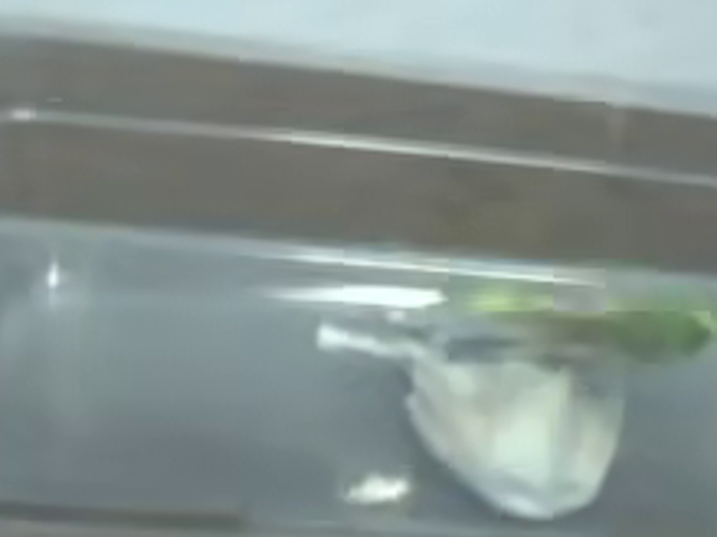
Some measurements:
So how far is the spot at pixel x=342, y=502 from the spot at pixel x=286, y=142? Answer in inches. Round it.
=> About 5 in
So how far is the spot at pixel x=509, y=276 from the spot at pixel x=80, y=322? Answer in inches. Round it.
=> About 4 in
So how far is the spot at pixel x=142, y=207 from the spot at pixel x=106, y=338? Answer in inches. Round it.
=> About 5 in
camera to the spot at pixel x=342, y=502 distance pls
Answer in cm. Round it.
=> About 31 cm
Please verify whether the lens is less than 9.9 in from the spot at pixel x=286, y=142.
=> No
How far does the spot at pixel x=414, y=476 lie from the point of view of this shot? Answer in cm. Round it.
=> About 30 cm
